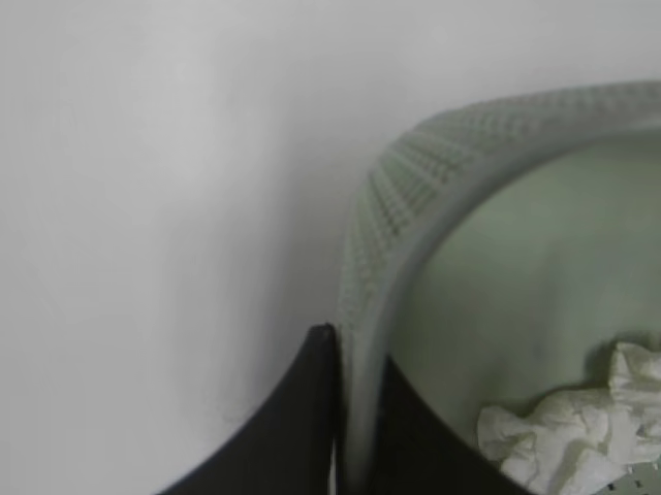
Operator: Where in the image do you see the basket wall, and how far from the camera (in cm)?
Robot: (356, 340), 11 centimetres
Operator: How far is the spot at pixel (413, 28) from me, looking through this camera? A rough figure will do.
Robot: 22 centimetres
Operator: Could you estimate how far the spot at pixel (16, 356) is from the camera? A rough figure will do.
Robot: 24 centimetres
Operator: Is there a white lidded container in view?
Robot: No
